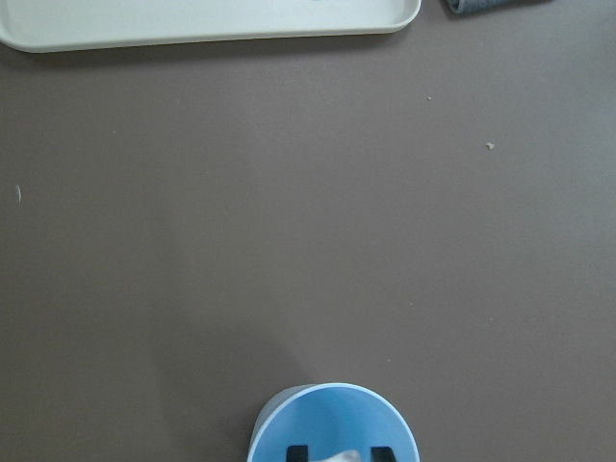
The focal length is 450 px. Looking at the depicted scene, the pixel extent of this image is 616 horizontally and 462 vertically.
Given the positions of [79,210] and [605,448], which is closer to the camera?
[79,210]

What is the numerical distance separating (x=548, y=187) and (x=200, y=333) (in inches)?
10.94

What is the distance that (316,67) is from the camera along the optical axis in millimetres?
326

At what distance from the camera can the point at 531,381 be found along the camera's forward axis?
30.6 cm

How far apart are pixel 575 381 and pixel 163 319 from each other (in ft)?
0.926

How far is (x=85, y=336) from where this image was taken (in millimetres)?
255

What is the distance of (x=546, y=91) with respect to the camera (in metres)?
0.366

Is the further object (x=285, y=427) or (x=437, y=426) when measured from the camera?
(x=437, y=426)

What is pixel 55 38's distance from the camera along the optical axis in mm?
287

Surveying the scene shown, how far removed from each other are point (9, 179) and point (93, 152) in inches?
1.96

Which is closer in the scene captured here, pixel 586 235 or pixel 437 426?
pixel 437 426

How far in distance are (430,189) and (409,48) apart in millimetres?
114

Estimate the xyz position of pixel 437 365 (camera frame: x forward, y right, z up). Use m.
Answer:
(0.294, 0.085, -0.087)

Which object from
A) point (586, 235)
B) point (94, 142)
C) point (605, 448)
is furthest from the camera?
point (586, 235)

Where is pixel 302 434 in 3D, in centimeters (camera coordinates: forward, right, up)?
(26.1, -0.3, -11.7)

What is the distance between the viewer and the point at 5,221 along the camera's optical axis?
0.260 metres

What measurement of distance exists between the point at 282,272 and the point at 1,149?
0.185m

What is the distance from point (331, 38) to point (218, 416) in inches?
10.70

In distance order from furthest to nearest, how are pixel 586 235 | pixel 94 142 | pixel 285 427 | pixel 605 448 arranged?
pixel 586 235 > pixel 605 448 > pixel 94 142 > pixel 285 427

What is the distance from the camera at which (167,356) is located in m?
0.262

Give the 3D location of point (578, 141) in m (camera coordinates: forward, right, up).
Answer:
(0.361, 0.219, 0.075)

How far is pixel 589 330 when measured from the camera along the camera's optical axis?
0.324m

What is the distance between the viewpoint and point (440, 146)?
13.10 inches
